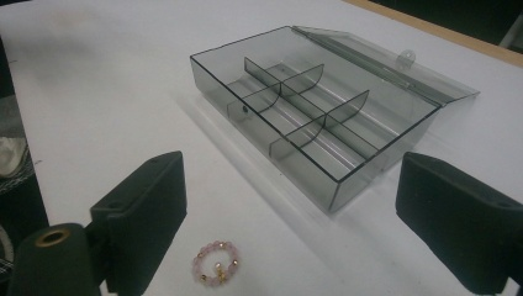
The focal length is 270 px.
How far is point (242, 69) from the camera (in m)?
0.293
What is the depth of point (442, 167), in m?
0.082
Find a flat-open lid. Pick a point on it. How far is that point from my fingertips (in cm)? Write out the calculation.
Where the fingertips would meet: pixel (282, 163), depth ~ 11.2 cm
Flat-open lid: pixel (447, 89), depth ~ 29.6 cm
Forward = object depth - fingertip depth = 29.6 - 11.2 = 18.4 cm
Right of the fingertips ~ 19.8 cm
Down from the fingertips ~ -7.1 cm
Distance = sqrt(forward**2 + right**2 + down**2) = sqrt(18.4**2 + 19.8**2 + (-7.1)**2) = 27.9 cm
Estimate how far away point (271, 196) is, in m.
0.197
